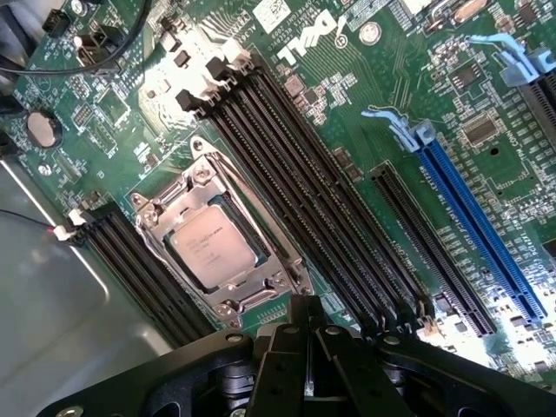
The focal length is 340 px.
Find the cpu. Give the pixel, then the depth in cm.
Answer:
(213,251), 18.7 cm

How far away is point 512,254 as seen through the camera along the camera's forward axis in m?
0.146

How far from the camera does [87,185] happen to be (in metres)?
0.211

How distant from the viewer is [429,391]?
0.297 ft

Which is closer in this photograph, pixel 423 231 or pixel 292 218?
pixel 423 231

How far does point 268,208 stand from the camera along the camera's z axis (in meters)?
0.175

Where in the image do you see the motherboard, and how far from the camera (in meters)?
(452, 173), 0.132 meters

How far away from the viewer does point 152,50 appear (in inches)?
6.48

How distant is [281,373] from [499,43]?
12.2 cm

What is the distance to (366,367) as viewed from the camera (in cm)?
8.6

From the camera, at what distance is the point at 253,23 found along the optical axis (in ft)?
0.477

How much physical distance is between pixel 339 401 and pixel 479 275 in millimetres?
108

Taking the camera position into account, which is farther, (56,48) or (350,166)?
(56,48)

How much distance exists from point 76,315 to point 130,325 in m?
0.036

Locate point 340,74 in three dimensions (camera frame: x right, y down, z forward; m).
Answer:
(0.026, -0.058, 0.142)

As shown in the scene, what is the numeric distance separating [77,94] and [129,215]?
73mm

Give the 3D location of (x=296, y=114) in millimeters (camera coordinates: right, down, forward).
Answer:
(8, -43, 149)

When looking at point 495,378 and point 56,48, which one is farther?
point 56,48

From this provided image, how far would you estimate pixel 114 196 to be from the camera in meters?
0.207
